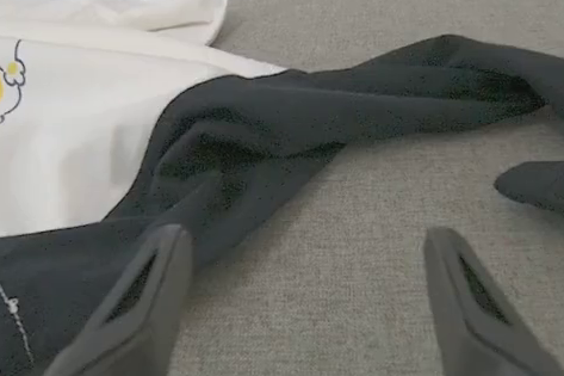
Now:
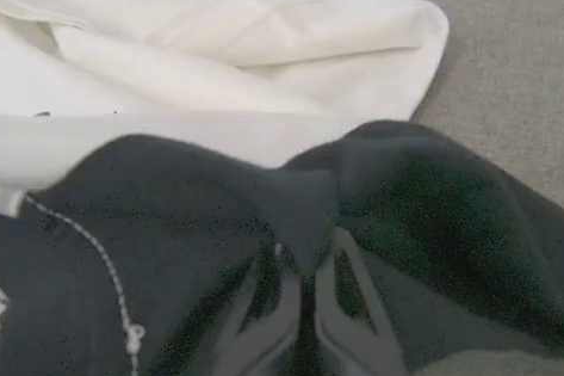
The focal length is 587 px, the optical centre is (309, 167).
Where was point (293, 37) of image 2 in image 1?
[114, 19]
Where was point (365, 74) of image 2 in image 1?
[170, 35]
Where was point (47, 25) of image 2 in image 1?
out of view
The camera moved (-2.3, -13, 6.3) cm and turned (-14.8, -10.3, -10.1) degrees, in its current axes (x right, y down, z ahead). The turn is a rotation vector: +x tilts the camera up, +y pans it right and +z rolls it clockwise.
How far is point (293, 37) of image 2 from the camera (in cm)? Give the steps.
Same point in image 1: (114, 19)
Lens distortion: small
Corrected for the turn = (114, 19) rotated by (14.8, 10.3, 10.1) degrees = (255, -173)
Disparity in y = -173 - 37 = -210 px
Pixels from centre = -173 - 167 = -340 px
Depth = (focal length × move down - pixels from centre × move ahead) / disparity = (587 × (-13) - (-340) × 6.3) / (-210) = (-7631 - (-2142)) / (-210) = -5489 / (-210) = 26.1 cm
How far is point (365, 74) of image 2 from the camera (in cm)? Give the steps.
Same point in image 1: (170, 35)
Lens distortion: small
Corrected for the turn = (170, 35) rotated by (14.8, 10.3, 10.1) degrees = (311, -148)
Disparity in y = -148 - 74 = -222 px
Pixels from centre = -148 - 167 = -315 px
Depth = (focal length × move down - pixels from centre × move ahead) / disparity = (587 × (-13) - (-315) × 6.3) / (-222) = (-7631 - (-1984.5)) / (-222) = -5646.5 / (-222) = 25.4 cm
